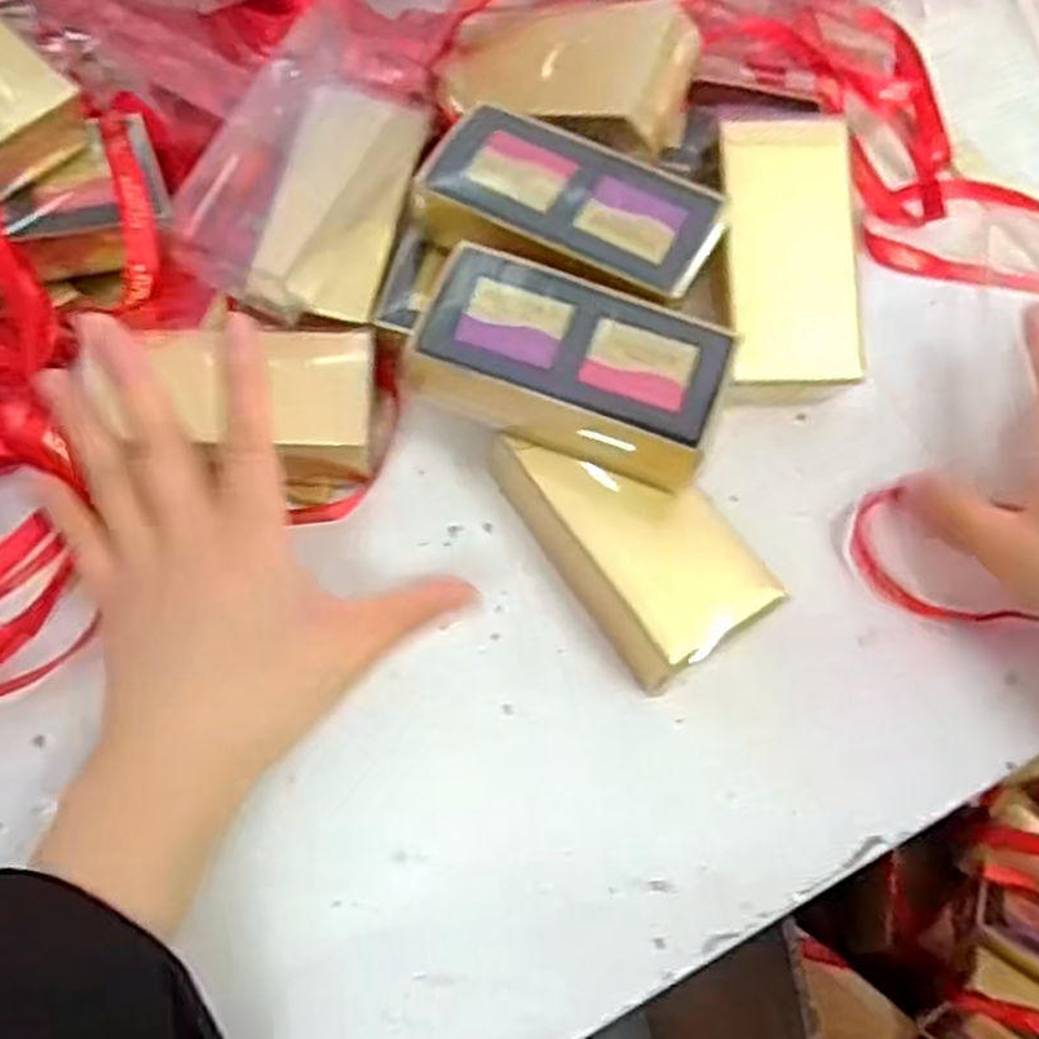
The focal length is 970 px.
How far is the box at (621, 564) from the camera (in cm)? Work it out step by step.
Edge pixels: (497, 437), (671, 681)
True size ≈ 11.9 cm
Apparent size = sqrt((671 - 497)^2 + (681 - 437)^2) = 300 px
Distance = focal length * true size / apparent size = 970 * 11.9 / 300 = 38.5 cm
